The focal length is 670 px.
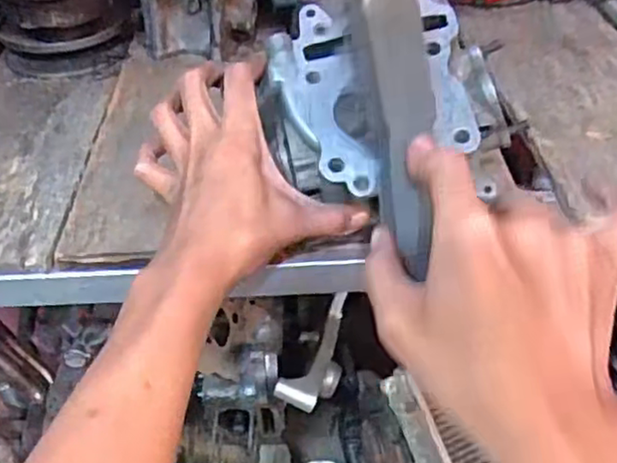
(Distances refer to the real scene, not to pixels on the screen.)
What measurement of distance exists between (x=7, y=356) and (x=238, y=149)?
0.814 meters

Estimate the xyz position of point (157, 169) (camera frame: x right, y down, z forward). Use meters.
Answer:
(-0.099, -0.041, 0.435)

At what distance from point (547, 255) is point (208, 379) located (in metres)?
0.672

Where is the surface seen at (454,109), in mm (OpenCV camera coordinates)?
(84, -70, 412)

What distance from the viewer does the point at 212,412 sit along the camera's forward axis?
89.4 centimetres

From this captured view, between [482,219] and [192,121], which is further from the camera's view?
[192,121]

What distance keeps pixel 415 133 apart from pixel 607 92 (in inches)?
14.56

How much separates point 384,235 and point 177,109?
0.175 metres

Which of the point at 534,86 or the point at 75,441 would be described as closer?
the point at 75,441

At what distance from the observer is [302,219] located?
0.412 m

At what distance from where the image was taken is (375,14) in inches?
14.81

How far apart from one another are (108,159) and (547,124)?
37.3 centimetres

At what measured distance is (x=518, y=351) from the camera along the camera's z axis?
0.873 ft

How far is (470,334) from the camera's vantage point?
0.273 m

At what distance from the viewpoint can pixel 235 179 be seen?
1.295 feet

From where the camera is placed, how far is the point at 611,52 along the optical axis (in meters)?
0.698

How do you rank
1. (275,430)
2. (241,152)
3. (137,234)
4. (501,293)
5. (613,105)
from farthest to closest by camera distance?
(275,430), (613,105), (137,234), (241,152), (501,293)

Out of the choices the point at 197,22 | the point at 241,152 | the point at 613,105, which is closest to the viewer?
the point at 241,152

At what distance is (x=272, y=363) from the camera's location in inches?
32.90

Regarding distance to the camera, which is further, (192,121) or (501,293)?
(192,121)

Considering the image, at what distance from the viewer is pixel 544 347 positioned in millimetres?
265

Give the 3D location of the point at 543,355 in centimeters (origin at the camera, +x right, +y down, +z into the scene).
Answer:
(8.9, 4.8, 26.5)

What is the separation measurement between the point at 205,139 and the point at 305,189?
0.070 metres
